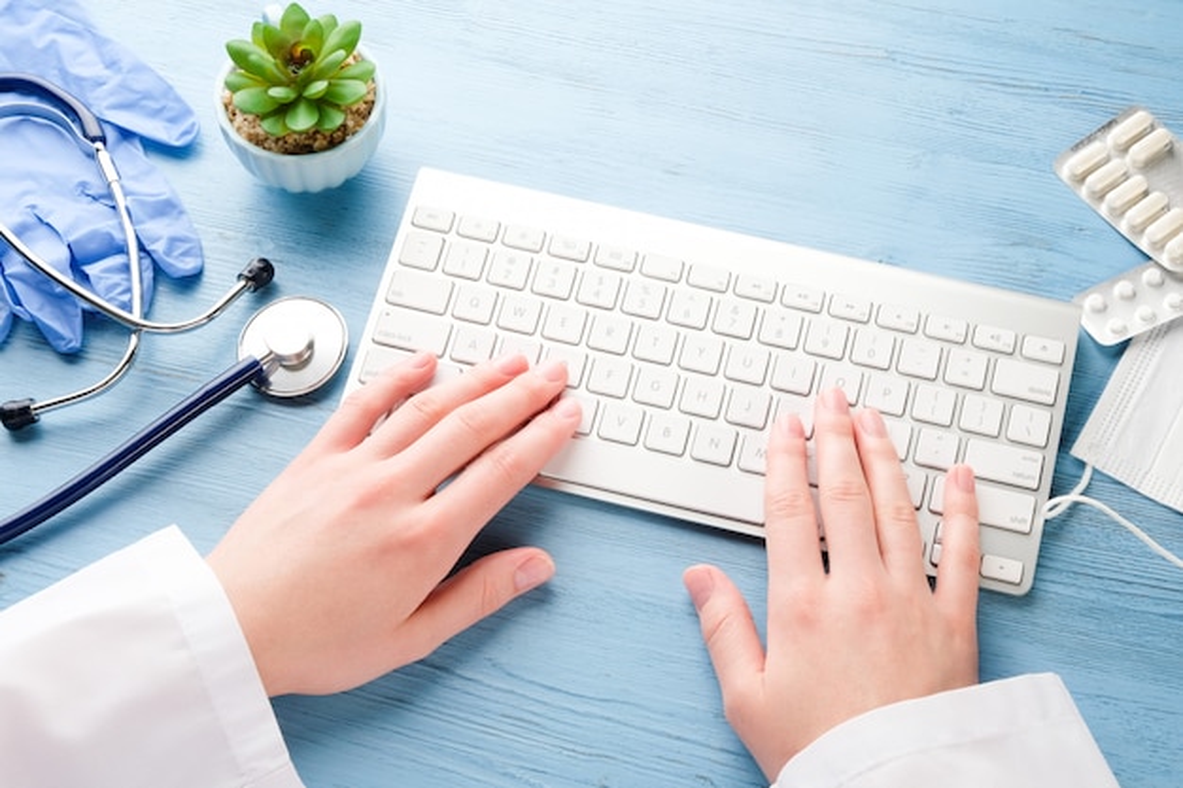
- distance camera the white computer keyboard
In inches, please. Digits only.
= 27.9
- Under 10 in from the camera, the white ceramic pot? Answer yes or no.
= No
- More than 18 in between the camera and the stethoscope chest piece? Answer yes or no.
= Yes
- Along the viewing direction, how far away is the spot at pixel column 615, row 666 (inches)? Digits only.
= 26.8
